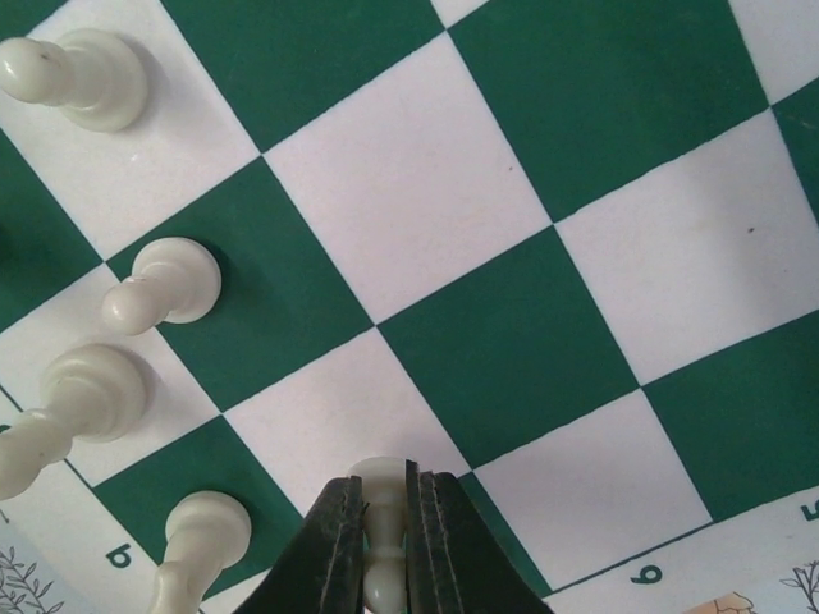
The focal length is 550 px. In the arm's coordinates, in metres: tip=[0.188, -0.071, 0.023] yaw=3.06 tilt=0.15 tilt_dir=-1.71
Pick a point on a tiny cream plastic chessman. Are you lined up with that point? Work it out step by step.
Tiny cream plastic chessman: pixel (209, 525)
Spot straight below the gripper: (393, 507)
Offset right in the image ≈ -0.038 m
Offset up in the image ≈ -0.014 m
Image right, in the arm's axes = (cos(yaw), sin(yaw)) = (cos(3.06), sin(3.06)) = (-0.997, 0.082)
Image up, in the arm's axes = (-sin(yaw), cos(yaw)) = (-0.082, -0.997)
Move = offset right × image right + offset up × image up = -0.038 × (-0.997, 0.082) + (-0.014) × (-0.082, -0.997) = (0.039, 0.011) m
New position = tip + move = (0.188, -0.071) + (0.039, 0.011) = (0.227, -0.060) m
Length of the move = √(0.039² + 0.011²) = 0.041 m
Lined up (within 0.02 m)? 0.041 ≥ 0.02, so no
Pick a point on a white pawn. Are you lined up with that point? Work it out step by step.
White pawn: pixel (79, 76)
Spot straight below the gripper: (393, 507)
Offset right in the image ≈ -0.045 m
Offset up in the image ≈ 0.071 m
Image right, in the arm's axes = (cos(yaw), sin(yaw)) = (cos(3.06), sin(3.06)) = (-0.997, 0.082)
Image up, in the arm's axes = (-sin(yaw), cos(yaw)) = (-0.082, -0.997)
Move = offset right × image right + offset up × image up = -0.045 × (-0.997, 0.082) + 0.071 × (-0.082, -0.997) = (0.039, -0.074) m
New position = tip + move = (0.188, -0.071) + (0.039, -0.074) = (0.227, -0.145) m
Length of the move = √(0.039² + (-0.074)²) = 0.084 m
Lined up (within 0.02 m)? 0.084 ≥ 0.02, so no
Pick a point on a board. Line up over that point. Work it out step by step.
Board: pixel (550, 211)
Spot straight below the gripper: (393, 507)
Offset right in the image ≈ 0.029 m
Offset up in the image ≈ 0.049 m
Image right, in the arm's axes = (cos(yaw), sin(yaw)) = (cos(3.06), sin(3.06)) = (-0.997, 0.082)
Image up, in the arm's axes = (-sin(yaw), cos(yaw)) = (-0.082, -0.997)
Move = offset right × image right + offset up × image up = 0.029 × (-0.997, 0.082) + 0.049 × (-0.082, -0.997) = (-0.033, -0.046) m
New position = tip + move = (0.188, -0.071) + (-0.033, -0.046) = (0.155, -0.117) m
Length of the move = √((-0.033)² + (-0.046)²) = 0.057 m
Already lined up (within 0.02 m)? 0.057 ≥ 0.02, so no
